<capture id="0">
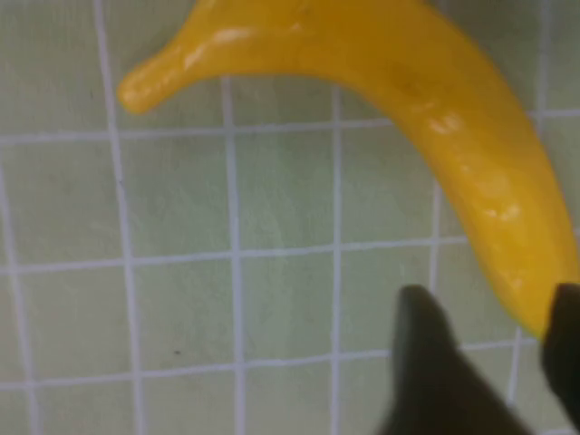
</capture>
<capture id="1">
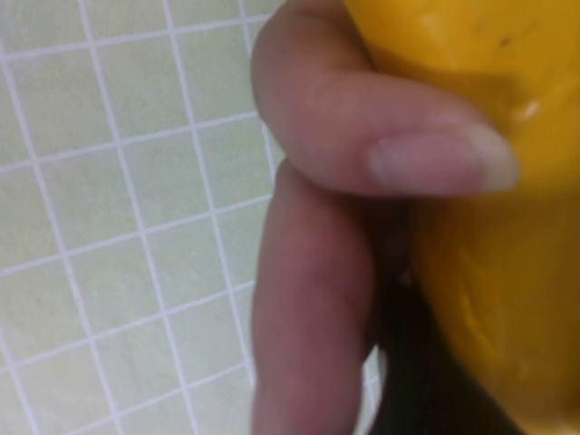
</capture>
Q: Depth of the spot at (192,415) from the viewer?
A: Roughly 0.367 metres.
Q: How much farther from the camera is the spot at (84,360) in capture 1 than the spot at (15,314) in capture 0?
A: 0.120 metres.
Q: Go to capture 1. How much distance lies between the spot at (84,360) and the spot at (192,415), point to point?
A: Roughly 0.081 metres.
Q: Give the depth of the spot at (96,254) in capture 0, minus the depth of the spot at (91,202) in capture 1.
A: -0.119 metres.
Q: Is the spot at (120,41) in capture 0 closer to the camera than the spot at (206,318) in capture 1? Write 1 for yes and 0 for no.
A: 1
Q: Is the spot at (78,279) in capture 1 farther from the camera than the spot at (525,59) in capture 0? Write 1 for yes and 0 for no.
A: 1
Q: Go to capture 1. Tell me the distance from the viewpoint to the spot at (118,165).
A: Roughly 0.341 metres.
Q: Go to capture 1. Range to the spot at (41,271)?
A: Roughly 0.322 metres.
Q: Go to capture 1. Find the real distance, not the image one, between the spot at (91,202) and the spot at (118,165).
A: Roughly 0.028 metres.
